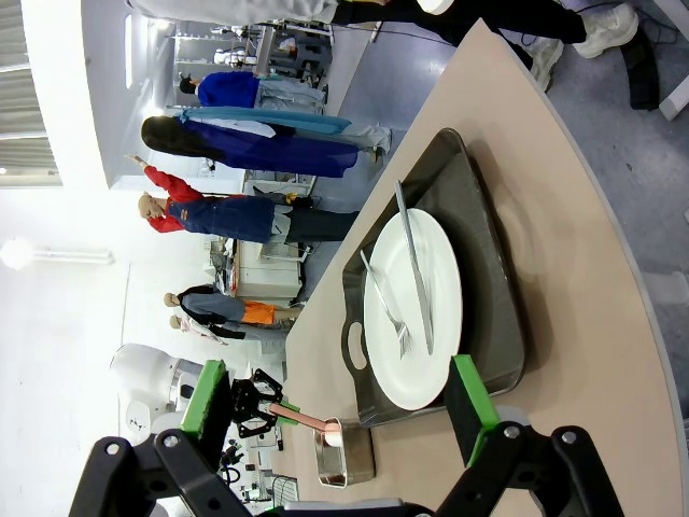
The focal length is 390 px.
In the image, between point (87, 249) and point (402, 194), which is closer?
point (402, 194)

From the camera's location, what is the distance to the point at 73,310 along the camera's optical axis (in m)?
4.293

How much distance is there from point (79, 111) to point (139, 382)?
3702 millimetres

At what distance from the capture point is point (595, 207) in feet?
0.843

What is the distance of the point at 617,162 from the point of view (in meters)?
0.979

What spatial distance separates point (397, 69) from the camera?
92.29 inches

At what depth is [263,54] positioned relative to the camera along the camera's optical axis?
314.5 cm

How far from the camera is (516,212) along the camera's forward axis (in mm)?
347

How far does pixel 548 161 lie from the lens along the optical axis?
305mm

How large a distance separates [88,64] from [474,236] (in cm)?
368.9

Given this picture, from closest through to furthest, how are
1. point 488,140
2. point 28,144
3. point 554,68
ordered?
point 488,140 → point 554,68 → point 28,144

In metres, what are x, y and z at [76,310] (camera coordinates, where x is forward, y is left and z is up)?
(4.317, 3.570, -0.606)

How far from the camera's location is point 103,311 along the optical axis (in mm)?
4479

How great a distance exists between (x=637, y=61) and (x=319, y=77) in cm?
358.7

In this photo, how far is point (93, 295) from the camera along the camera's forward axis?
177.23 inches

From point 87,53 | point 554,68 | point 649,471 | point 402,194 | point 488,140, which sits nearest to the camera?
point 649,471

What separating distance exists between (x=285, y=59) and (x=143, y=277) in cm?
340.9

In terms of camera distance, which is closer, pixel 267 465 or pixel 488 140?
pixel 488 140

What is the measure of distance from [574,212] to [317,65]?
13.506ft

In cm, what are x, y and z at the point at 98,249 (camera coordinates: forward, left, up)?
(473.4, 347.1, 22.1)

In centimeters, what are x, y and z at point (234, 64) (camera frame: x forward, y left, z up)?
(393.8, 127.3, 229.2)

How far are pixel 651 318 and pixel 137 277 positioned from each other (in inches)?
220.86
